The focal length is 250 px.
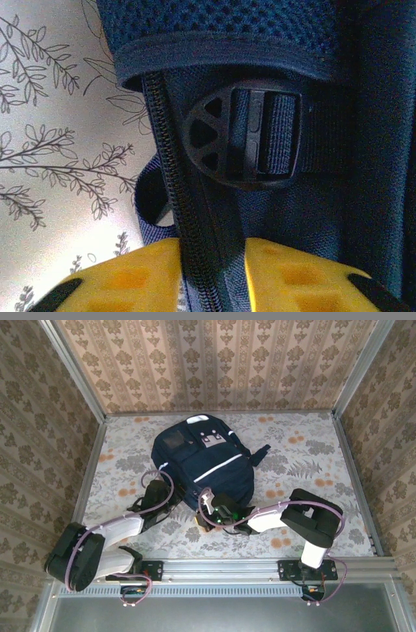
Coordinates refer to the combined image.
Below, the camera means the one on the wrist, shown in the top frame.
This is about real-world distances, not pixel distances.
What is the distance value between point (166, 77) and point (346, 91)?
0.186 feet

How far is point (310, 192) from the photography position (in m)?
0.08

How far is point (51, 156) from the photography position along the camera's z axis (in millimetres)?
94

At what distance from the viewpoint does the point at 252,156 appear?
77 millimetres

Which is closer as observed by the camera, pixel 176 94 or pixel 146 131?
pixel 176 94

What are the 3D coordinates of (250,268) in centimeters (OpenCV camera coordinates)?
(1.2, 3.3, 7.4)

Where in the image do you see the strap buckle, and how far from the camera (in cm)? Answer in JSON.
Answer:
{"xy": [244, 139], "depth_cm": 7.6}

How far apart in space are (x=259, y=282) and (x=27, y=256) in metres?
0.08

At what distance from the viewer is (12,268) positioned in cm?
8.6

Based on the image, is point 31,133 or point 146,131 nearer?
point 31,133

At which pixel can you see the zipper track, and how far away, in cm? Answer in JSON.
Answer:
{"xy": [170, 169], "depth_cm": 7.7}

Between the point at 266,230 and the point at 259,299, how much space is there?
0.03 m

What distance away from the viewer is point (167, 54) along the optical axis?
6.7cm

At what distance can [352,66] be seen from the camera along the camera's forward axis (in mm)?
79

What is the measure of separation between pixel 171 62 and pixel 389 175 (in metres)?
0.07

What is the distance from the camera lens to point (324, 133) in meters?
0.08

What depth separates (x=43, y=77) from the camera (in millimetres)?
91

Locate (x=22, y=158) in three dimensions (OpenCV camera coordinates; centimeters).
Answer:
(-6.6, 0.1, 8.8)
